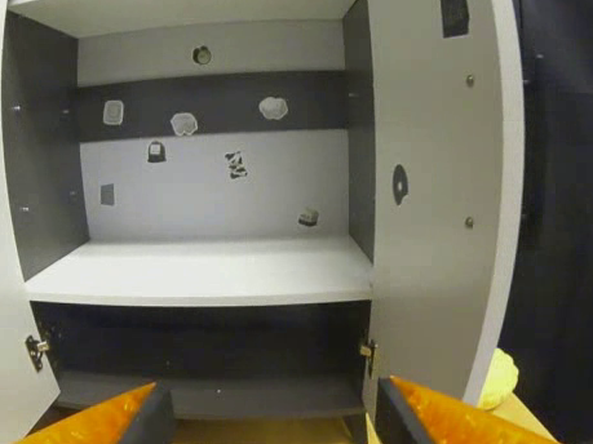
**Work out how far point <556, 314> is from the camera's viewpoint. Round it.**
92 cm from the camera.

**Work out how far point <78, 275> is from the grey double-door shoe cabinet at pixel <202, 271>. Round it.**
Straight line: 19 cm.

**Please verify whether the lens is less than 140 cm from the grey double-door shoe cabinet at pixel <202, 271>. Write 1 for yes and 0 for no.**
1

